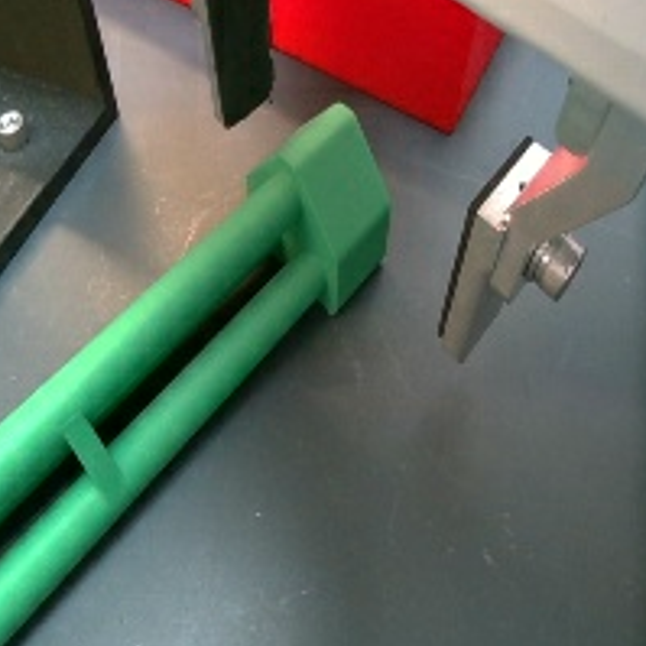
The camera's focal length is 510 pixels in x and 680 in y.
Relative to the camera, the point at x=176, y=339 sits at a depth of 12.7cm.
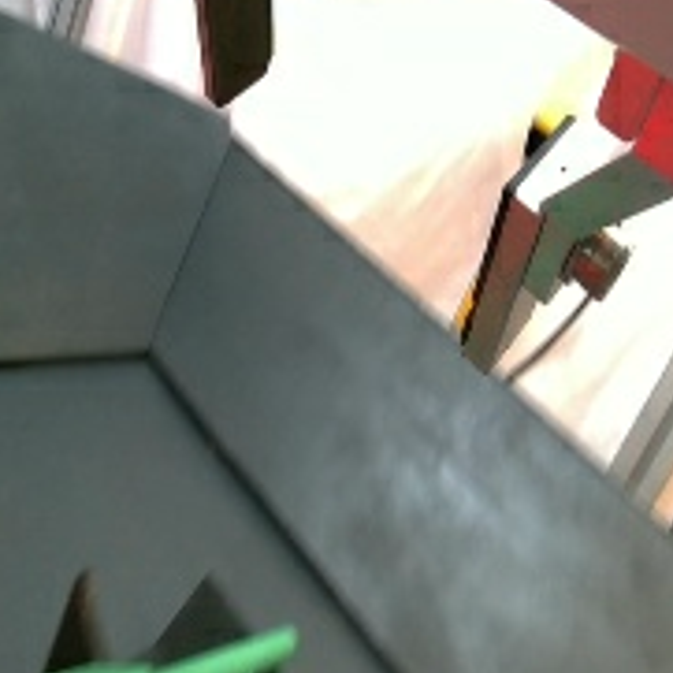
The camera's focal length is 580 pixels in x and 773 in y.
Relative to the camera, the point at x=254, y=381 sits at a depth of 51.1cm.
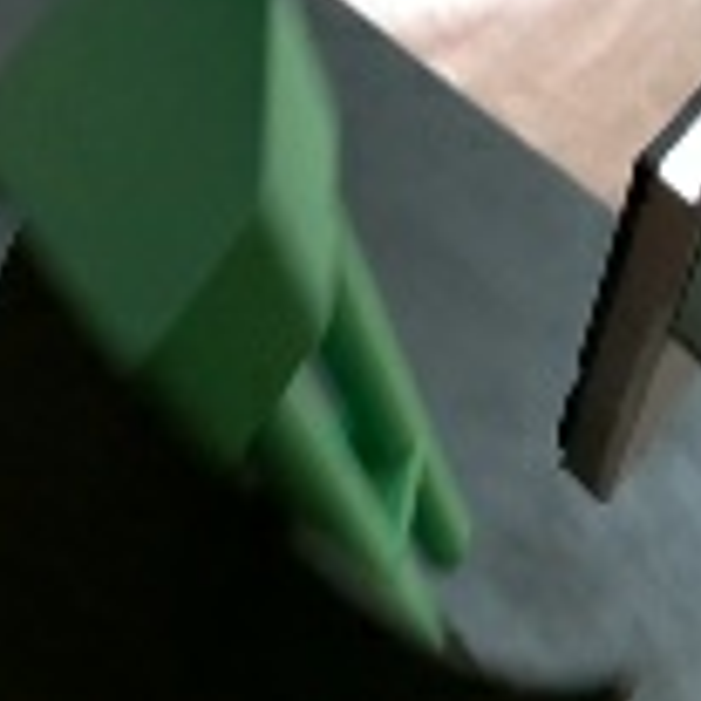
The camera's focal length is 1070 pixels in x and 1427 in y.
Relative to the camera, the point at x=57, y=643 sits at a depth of 17.4cm.
